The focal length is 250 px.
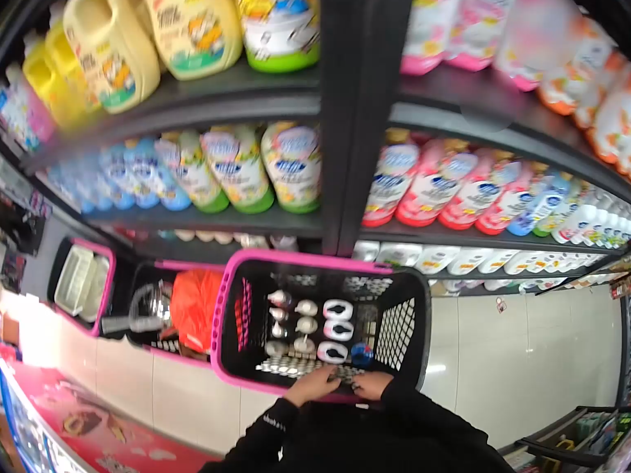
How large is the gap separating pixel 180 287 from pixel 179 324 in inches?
5.09

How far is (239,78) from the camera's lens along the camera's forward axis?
260 millimetres

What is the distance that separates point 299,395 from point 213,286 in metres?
0.500

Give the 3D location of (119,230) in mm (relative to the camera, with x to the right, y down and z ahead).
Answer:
(-766, -25, 766)

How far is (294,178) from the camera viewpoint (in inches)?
16.88

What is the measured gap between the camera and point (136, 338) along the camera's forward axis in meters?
0.729

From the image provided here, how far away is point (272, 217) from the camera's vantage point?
583 mm

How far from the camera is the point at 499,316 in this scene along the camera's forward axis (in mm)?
1139

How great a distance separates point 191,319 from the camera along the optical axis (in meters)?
0.691

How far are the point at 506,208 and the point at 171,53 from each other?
25.22 inches

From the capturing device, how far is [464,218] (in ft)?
1.581

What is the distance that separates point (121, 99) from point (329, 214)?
0.405 meters

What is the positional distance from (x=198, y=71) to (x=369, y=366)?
3.184 ft

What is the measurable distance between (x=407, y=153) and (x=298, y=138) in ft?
0.523

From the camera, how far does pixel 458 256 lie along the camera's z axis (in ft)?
2.329

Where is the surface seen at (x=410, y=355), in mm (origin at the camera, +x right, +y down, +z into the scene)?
(274, 343, 634)

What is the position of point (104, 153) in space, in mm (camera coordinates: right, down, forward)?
(-441, -173, 365)

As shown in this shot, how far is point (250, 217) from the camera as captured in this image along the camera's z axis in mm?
584
